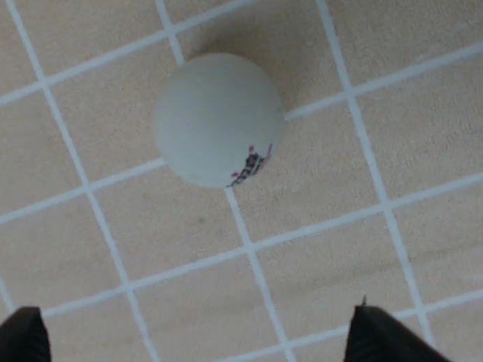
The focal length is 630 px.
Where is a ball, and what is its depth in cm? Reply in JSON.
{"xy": [218, 118], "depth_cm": 17.9}
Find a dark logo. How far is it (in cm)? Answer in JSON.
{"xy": [255, 161], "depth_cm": 17.6}
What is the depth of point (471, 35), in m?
0.190
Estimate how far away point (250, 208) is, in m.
0.215
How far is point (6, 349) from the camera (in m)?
0.097
